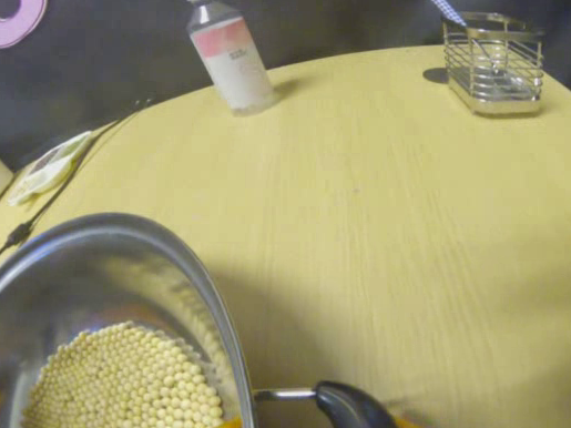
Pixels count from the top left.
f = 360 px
From the viewpoint of this photo, the spot at pixel (x=342, y=44) is 0.502 meters away.
In this image, the depth of the spot at pixel (x=120, y=102) is roughly 0.585 meters.
The photo places the spot at pixel (x=288, y=286) at a depth of 0.211 meters.
The Euclidean distance from the spot at pixel (x=288, y=286) to the spot at pixel (x=477, y=345) measures 0.116 meters.
